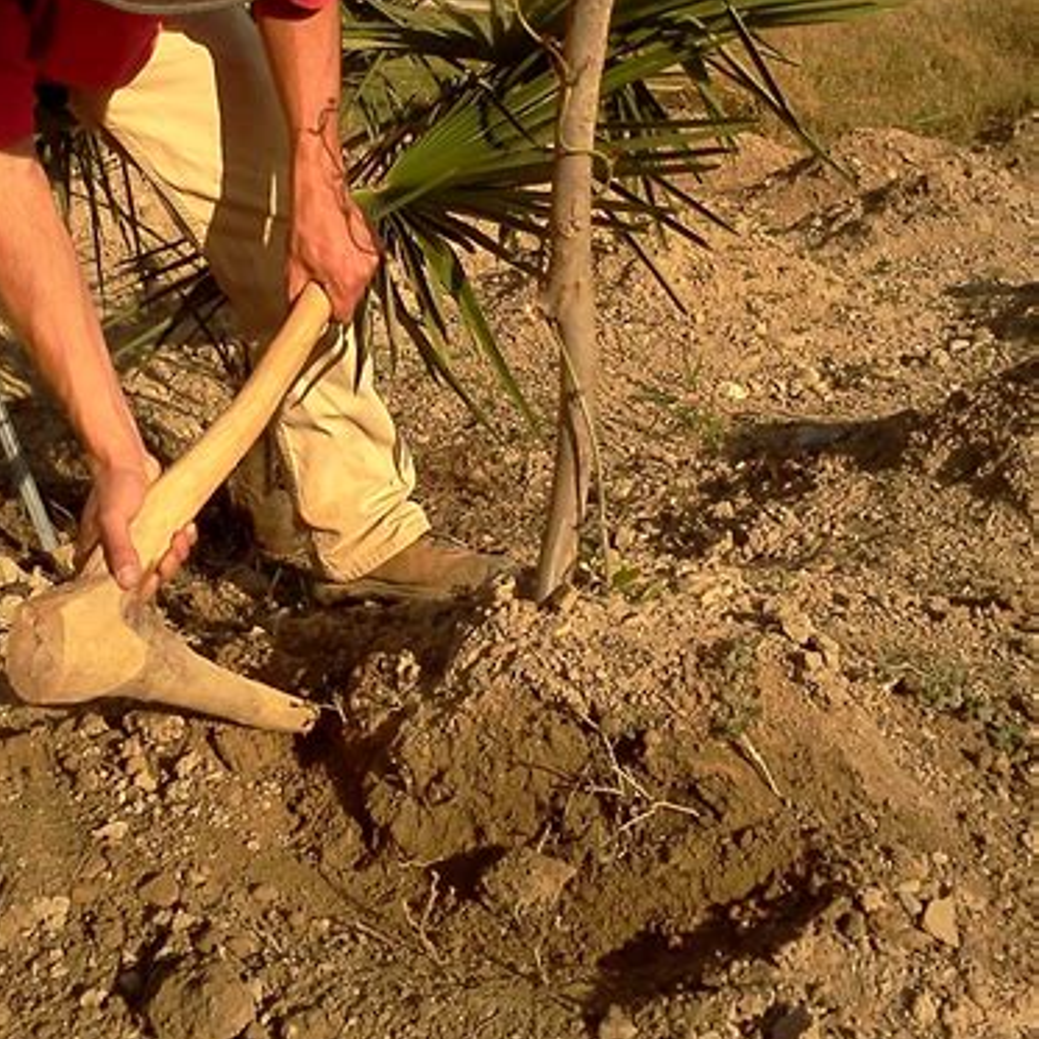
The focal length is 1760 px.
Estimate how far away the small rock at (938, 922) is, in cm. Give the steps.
Edges: (947, 895), (948, 949)
Actual size ≈ 6.5 cm
Apparent size = √((948 − 947)² + (949 − 895)²) = 54 px
Depth = focal length × actual size / apparent size = 1760 × 6.5 / 54 = 211.9 cm
